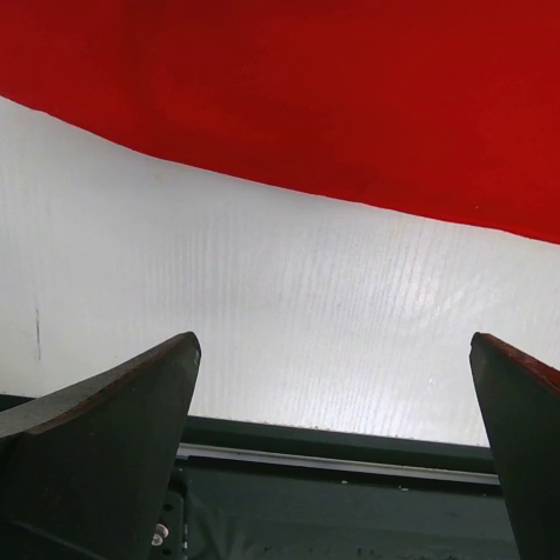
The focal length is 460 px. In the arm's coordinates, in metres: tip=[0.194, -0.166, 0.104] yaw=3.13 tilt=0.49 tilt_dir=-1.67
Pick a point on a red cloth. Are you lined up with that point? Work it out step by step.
Red cloth: pixel (551, 120)
Spot straight below the gripper: (327, 250)
Error right in the picture ≈ 0.105 m
Error up in the picture ≈ 0.062 m
Picture right, in the arm's axes = (cos(yaw), sin(yaw)) = (cos(3.13), sin(3.13)) = (-1.000, 0.012)
Picture up, in the arm's axes = (-sin(yaw), cos(yaw)) = (-0.012, -1.000)
Move = error right * picture right + error up * picture up = 0.105 * (-1.000, 0.012) + 0.062 * (-0.012, -1.000) = (-0.106, -0.061) m
New position = tip + move = (0.194, -0.166) + (-0.106, -0.061) = (0.088, -0.227) m
Length of the move = sqrt((-0.106)^2 + (-0.061)^2) = 0.122 m
Lined up (within 0.02 m)? 0.122 >= 0.02, so no
